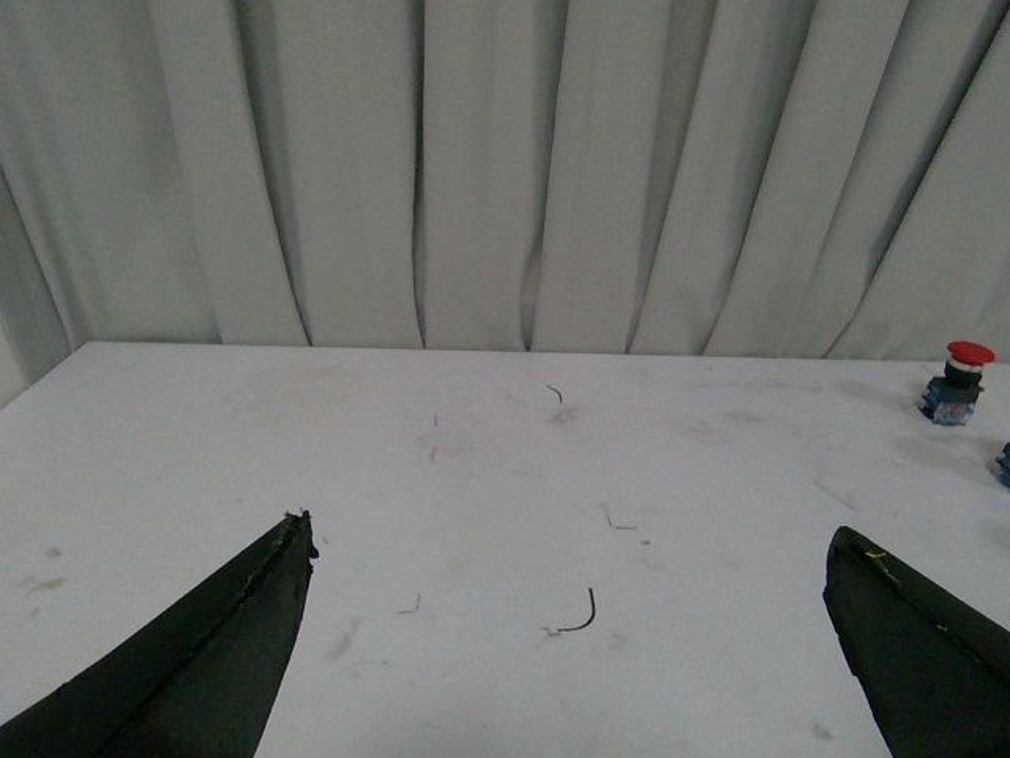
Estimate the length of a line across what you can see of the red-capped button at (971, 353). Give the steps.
Real span ≈ 3.6 cm
Endpoints: (952, 353), (993, 353)
Span in the image = 993 - 952 = 41 px
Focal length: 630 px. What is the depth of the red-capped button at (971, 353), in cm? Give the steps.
Depth = focal length · real span / span in the image = 630 · 3.6 / 41 = 55.3 cm
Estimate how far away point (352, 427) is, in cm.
56.6
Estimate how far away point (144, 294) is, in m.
0.650
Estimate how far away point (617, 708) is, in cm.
34.6
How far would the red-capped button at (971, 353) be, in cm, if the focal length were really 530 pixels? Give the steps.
Depth = focal length · real span / span in the image = 530 · 3.6 / 41 = 46.5 cm
